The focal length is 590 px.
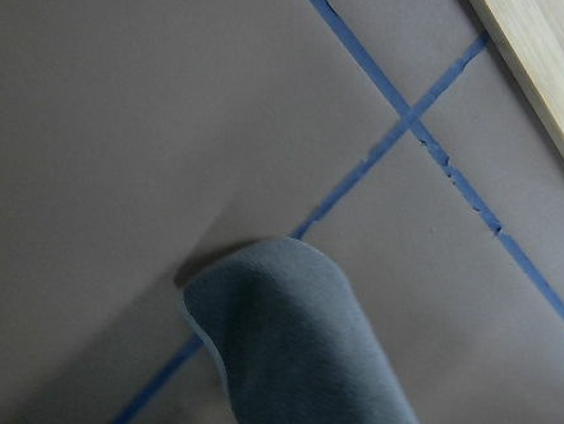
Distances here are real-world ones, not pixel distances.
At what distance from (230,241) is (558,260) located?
0.29m

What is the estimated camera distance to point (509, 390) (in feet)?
1.70

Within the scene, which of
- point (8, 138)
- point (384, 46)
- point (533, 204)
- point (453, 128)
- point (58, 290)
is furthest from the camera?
point (533, 204)

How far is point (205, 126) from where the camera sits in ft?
1.25

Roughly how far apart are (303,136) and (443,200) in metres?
0.13

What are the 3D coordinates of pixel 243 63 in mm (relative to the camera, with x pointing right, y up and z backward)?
(-24, 95, -380)

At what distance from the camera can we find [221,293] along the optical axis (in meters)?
0.39

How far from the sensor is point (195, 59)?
37.1cm

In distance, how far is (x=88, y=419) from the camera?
1.330ft

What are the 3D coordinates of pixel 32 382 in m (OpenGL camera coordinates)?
(-0.158, -0.108, -0.388)

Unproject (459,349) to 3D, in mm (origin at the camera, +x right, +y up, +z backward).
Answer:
(148, -114, -491)

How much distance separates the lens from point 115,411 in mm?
410

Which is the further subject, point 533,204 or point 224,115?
point 533,204

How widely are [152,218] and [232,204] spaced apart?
0.171 feet

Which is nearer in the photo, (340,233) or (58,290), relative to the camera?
(58,290)

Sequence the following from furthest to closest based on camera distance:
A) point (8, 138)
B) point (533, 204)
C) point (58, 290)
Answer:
1. point (533, 204)
2. point (58, 290)
3. point (8, 138)

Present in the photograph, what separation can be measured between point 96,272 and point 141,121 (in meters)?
0.10

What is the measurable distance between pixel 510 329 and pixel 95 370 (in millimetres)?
335

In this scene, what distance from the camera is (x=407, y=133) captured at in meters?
0.43

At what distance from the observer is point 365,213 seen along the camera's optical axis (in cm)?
43.3

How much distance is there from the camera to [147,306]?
1.311 feet

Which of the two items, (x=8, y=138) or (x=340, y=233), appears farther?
(x=340, y=233)

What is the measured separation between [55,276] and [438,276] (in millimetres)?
278
